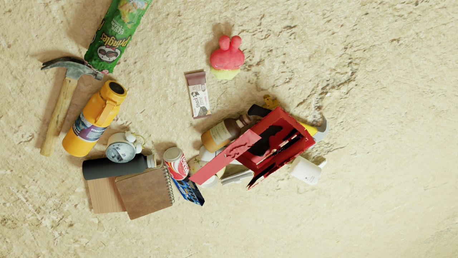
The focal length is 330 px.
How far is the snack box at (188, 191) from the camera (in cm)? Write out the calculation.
Endpoints: (172, 178), (202, 205)
True size ~ 14.1 cm
Size in the image = sqrt((202 - 172)**2 + (205 - 178)**2) = 40 px
Depth = focal length * true size / size in the image = 330 * 14.1 / 40 = 116.3 cm
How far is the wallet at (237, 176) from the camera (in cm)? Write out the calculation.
Endpoints: (221, 183), (253, 172)
True size ~ 12.0 cm
Size in the image = sqrt((253 - 221)**2 + (183 - 172)**2) = 34 px
Depth = focal length * true size / size in the image = 330 * 12.0 / 34 = 116.5 cm
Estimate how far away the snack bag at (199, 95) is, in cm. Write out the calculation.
Endpoints: (195, 72), (201, 118)
True size ~ 13.1 cm
Size in the image = sqrt((201 - 195)**2 + (118 - 72)**2) = 46 px
Depth = focal length * true size / size in the image = 330 * 13.1 / 46 = 94.0 cm
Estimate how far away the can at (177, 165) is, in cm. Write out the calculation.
Endpoints: (169, 148), (183, 179)
True size ~ 11.0 cm
Size in the image = sqrt((183 - 169)**2 + (179 - 148)**2) = 34 px
Depth = focal length * true size / size in the image = 330 * 11.0 / 34 = 106.8 cm
